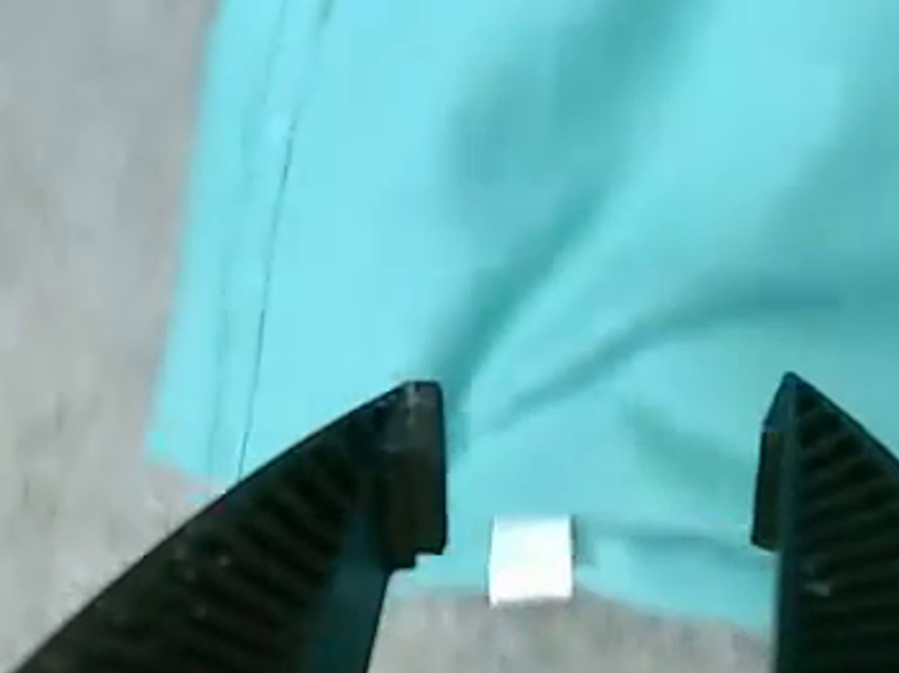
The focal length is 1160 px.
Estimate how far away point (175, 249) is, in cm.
19.5
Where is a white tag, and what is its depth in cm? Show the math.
Position in the image: (531, 548)
Edges: (490, 561), (572, 561)
Apparent size = 572 - 490 = 82 px
True size ≈ 1.4 cm
Depth = focal length * true size / apparent size = 1160 * 1.4 / 82 = 19.8 cm
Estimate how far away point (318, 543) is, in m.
0.103
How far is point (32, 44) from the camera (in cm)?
19.1
